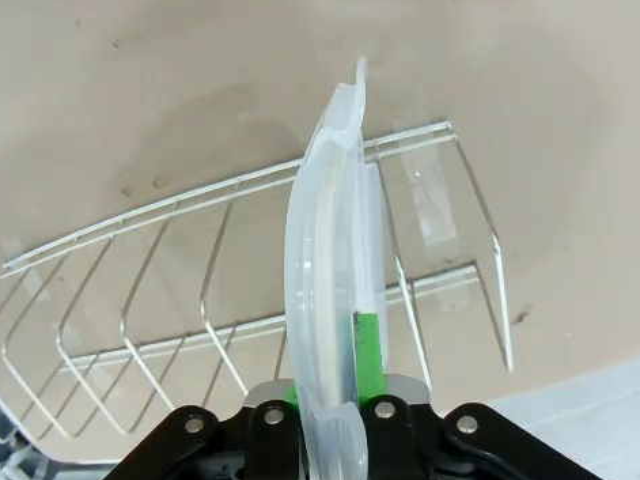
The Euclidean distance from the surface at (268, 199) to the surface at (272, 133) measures 1.4 inches.
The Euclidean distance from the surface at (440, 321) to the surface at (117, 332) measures 8.4 inches.
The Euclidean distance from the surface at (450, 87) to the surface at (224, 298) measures 6.9 inches.
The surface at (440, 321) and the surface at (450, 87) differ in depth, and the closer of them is the surface at (450, 87).
